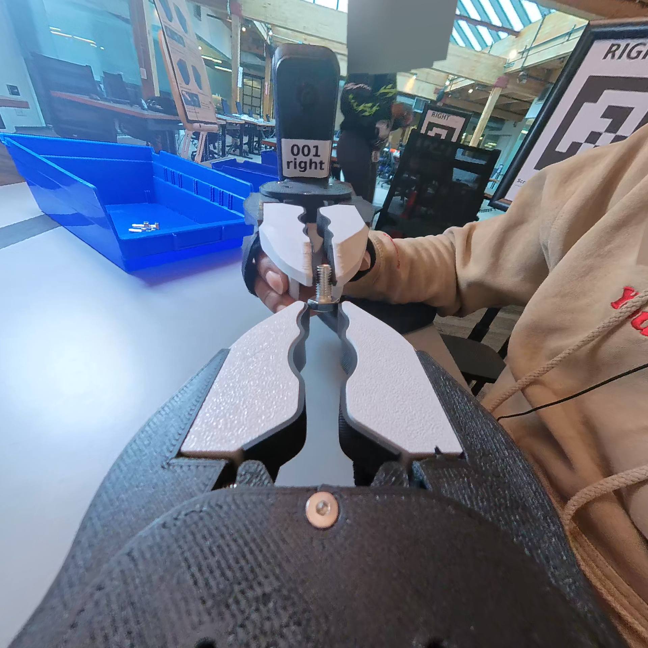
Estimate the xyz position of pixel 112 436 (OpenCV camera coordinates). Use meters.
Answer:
(-0.143, 0.076, 0.184)

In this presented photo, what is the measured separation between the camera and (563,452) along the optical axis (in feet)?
0.70

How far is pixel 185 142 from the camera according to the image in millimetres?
950

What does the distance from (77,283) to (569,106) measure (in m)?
0.85

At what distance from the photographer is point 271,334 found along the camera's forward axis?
0.337ft

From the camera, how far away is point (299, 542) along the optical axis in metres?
0.05

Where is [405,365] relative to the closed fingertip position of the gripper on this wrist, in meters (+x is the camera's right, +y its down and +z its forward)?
(0.027, 0.022, -0.055)

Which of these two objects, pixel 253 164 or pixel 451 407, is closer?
pixel 451 407

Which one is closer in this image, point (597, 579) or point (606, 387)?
point (597, 579)

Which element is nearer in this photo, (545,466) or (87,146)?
(545,466)

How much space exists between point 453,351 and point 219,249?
0.43m

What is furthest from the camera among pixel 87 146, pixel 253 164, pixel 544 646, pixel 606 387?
pixel 253 164

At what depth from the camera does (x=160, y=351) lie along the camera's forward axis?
252mm

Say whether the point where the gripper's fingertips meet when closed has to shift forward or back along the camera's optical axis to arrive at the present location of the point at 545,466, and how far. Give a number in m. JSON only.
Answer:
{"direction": "forward", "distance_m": 0.072}

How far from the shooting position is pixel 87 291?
30.2 cm

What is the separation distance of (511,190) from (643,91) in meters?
0.21

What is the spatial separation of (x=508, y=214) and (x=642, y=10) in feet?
20.37

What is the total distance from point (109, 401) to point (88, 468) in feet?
0.17

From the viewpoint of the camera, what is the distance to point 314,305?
13.0cm

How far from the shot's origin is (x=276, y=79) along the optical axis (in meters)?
0.18

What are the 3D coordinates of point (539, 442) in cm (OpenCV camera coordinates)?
(18.1, 9.9, 22.8)

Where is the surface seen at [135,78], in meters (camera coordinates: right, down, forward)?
(-2.929, -3.809, 4.217)

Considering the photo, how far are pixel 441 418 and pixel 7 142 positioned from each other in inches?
24.08

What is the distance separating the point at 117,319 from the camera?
0.27m

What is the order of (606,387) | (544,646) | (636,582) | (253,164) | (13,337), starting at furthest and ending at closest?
(253,164)
(13,337)
(606,387)
(636,582)
(544,646)

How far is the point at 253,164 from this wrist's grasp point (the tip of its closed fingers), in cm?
92.1

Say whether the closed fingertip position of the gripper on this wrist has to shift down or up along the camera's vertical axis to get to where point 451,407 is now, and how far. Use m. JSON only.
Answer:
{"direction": "down", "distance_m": 0.032}
